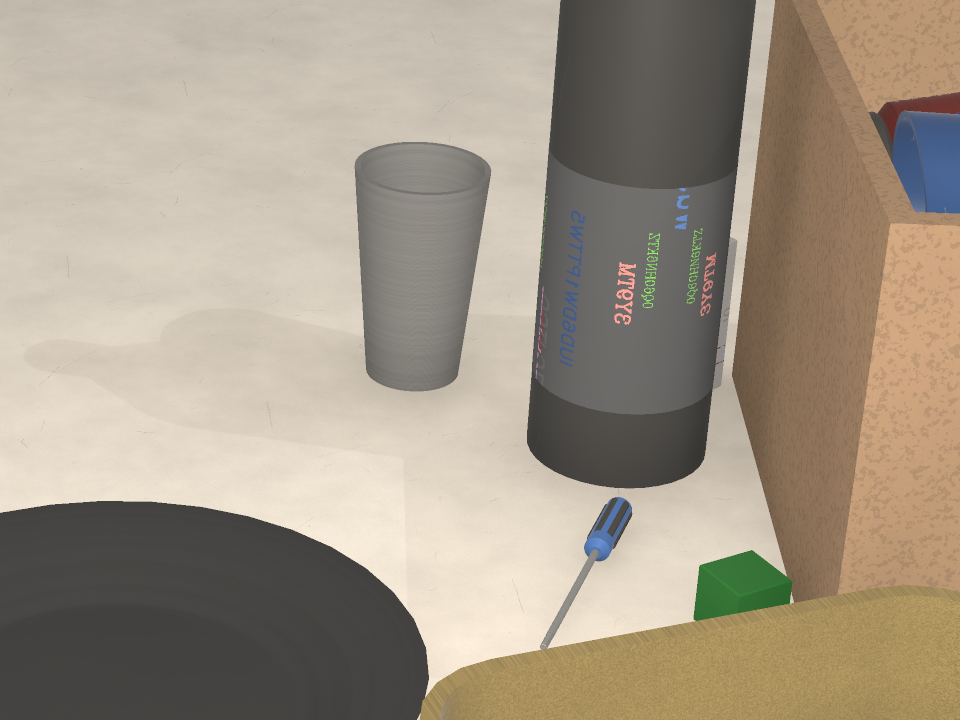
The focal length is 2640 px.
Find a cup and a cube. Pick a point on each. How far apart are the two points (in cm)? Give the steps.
Cup: pixel (418, 258), depth: about 129.0 cm
Cube: pixel (739, 586), depth: about 112.7 cm
Difference in the image plane: about 20.3 cm
Depth difference = 129.0 - 112.7 = 16.3 cm
Straight-line distance = sqrt(difference in the image plane^2 + depth difference^2) = sqrt(20.3^2 + 16.3^2) = 26.0 cm
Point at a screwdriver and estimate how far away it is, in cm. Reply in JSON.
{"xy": [595, 551], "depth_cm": 118.6}
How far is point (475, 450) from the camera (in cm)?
128.0
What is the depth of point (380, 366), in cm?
133.1
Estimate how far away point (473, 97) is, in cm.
170.2
